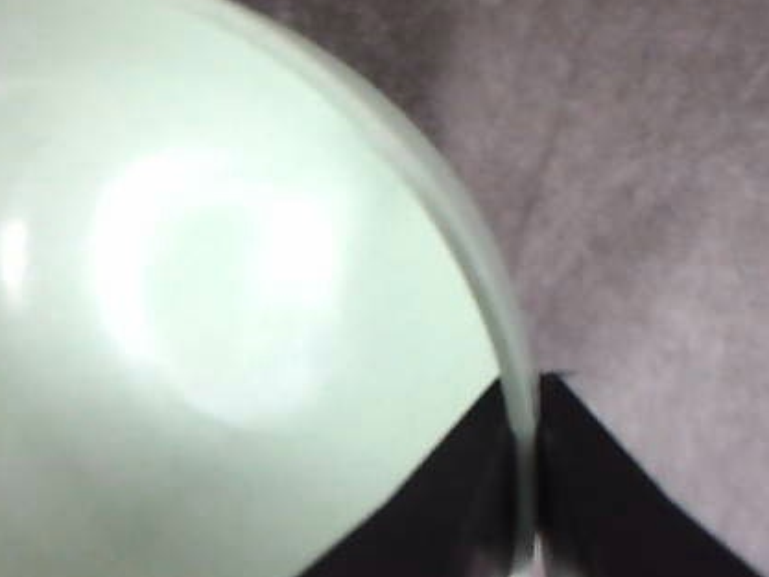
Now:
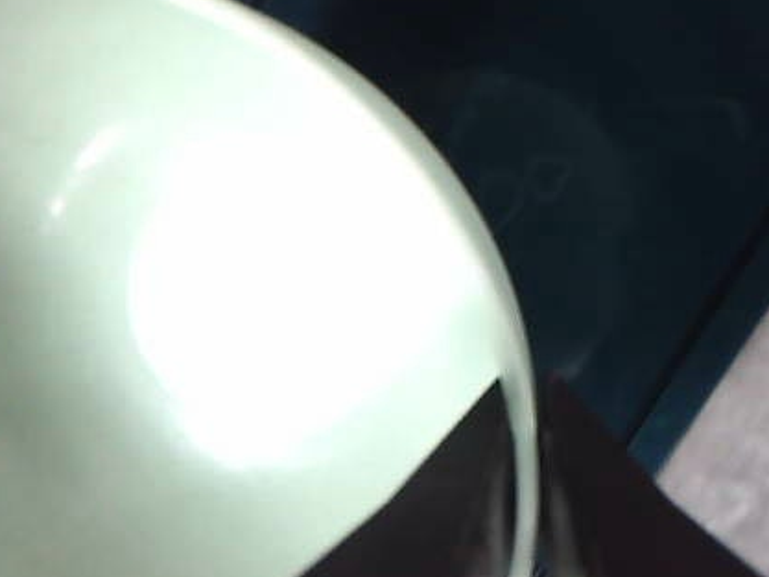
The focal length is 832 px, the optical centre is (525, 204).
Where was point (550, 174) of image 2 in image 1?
out of view
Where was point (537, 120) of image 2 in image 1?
out of view
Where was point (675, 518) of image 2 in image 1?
on the gripper
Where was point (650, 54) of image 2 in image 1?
out of view
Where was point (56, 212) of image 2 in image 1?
out of view
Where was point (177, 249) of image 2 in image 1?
out of view
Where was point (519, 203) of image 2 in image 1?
out of view
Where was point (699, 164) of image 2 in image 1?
out of view
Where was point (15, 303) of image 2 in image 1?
out of view
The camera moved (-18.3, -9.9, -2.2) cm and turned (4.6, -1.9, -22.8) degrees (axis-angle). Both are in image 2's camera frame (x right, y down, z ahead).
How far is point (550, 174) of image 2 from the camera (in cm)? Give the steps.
Match in image 1: out of view, so can't triangulate
Depth ≈ 20.2 cm
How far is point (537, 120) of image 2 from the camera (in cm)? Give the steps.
Match in image 1: out of view, so can't triangulate
Depth ≈ 20.1 cm
